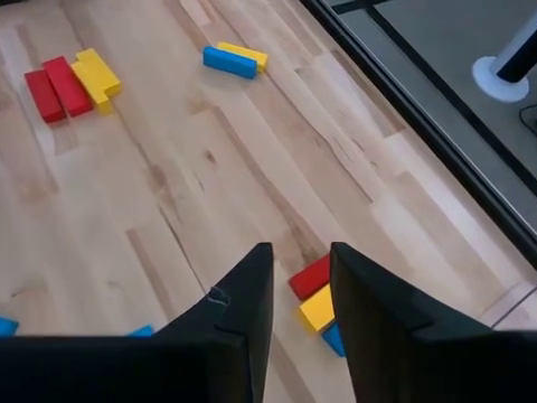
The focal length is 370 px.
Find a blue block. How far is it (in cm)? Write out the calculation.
Position in the image: (220, 59)
Opposite edges: (203, 54), (256, 70)
Apparent size = √((256 − 203)² + (70 − 54)²) = 55 px
True size ≈ 7.8 cm
Depth = focal length × true size / apparent size = 370 × 7.8 / 55 = 52.5 cm
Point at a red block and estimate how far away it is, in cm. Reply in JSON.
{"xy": [73, 96], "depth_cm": 45.3}
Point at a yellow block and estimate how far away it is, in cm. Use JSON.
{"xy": [88, 57], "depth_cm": 48.2}
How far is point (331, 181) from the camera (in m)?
0.47
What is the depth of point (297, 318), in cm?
38.5
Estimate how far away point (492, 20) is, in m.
2.08
